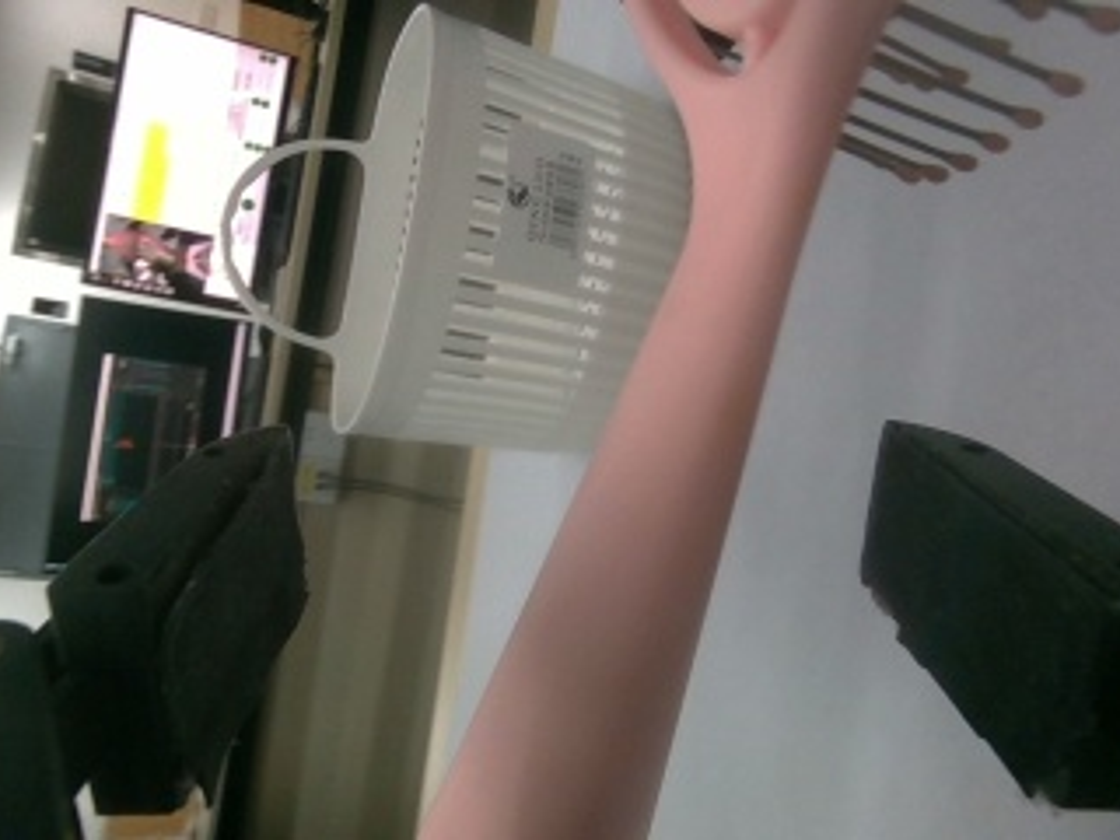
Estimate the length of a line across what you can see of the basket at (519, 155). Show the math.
True size ≈ 13.8 cm
Edges: (371, 432), (524, 49)
Size in the image = √((524 − 371)² + (432 − 49)²) = 412 px
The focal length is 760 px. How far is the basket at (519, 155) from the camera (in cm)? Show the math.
Distance from the camera = focal length × true size / size in the image = 760 × 13.8 / 412 = 25.5 cm
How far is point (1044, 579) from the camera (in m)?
0.07
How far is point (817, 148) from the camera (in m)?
0.07
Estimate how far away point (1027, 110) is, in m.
0.15
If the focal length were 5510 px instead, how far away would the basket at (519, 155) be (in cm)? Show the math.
Distance from the camera = focal length × true size / size in the image = 5510 × 13.8 / 412 = 184.6 cm
